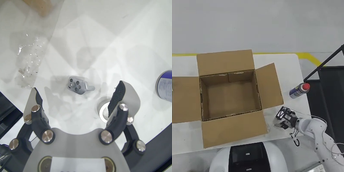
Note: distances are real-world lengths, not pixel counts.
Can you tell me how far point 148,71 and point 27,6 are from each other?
10.76 inches

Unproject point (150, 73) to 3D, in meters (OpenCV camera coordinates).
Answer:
(0.133, -0.026, 0.164)

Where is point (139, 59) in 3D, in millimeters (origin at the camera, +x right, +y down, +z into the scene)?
(107, -53, 156)

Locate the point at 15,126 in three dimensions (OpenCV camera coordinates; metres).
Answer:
(-0.400, 0.233, 0.395)

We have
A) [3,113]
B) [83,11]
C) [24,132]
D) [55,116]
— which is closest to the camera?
[24,132]

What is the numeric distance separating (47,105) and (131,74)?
0.615 feet

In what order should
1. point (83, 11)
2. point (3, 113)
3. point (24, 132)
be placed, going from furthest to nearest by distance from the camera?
point (3, 113) > point (83, 11) > point (24, 132)

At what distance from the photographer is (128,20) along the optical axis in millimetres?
140

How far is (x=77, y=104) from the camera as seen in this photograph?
16.7 cm

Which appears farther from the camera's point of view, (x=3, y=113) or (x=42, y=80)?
(x=3, y=113)

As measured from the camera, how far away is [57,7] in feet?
0.411

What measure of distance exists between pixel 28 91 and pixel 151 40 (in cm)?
27.3

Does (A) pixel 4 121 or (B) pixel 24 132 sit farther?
(A) pixel 4 121

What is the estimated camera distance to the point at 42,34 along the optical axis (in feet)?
0.436

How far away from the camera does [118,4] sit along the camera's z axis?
0.133 metres

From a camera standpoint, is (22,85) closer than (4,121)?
Yes

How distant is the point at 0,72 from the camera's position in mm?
140

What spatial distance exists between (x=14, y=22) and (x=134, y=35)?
0.235 meters

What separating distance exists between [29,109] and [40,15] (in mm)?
164

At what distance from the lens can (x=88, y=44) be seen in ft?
0.472

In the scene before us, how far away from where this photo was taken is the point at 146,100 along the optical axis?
6.92 inches

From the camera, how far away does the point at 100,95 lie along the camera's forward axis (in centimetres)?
16.6

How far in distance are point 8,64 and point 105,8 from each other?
0.219 m
